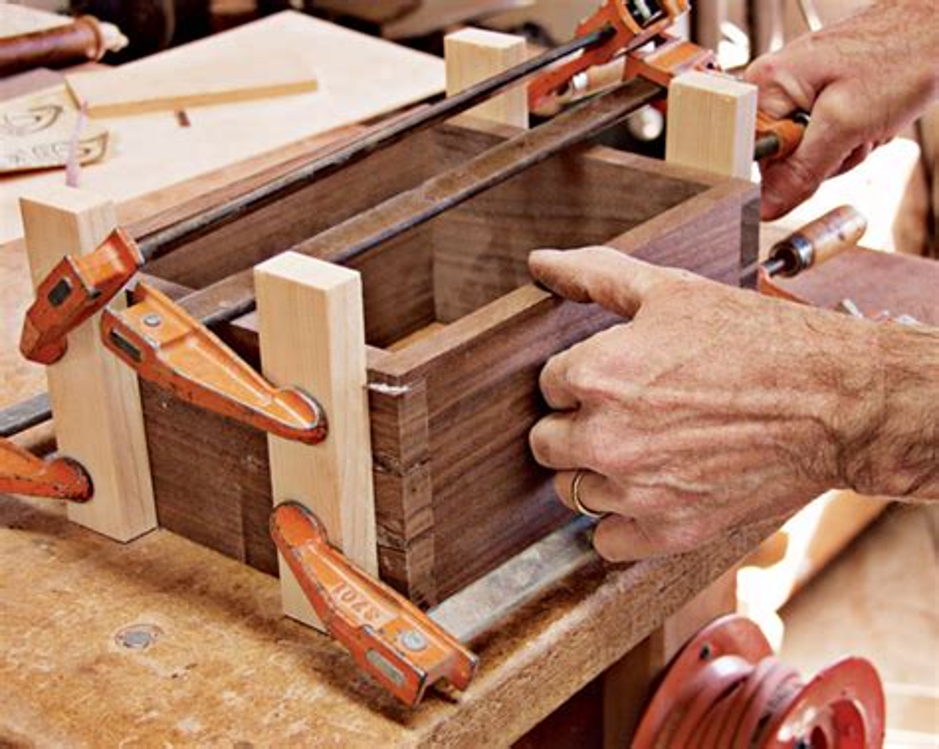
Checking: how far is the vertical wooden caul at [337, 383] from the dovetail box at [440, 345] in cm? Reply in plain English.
About 5.5cm apart.

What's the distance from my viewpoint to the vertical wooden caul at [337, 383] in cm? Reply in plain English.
113.8cm or so.

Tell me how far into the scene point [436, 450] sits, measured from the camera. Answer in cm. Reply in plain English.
Close to 116.9cm.

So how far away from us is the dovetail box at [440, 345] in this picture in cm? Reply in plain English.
It's 115.5cm away.

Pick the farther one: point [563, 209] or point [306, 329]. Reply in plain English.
The more distant is point [563, 209].

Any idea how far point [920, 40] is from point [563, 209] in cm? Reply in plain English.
Roughly 29.7cm in a straight line.

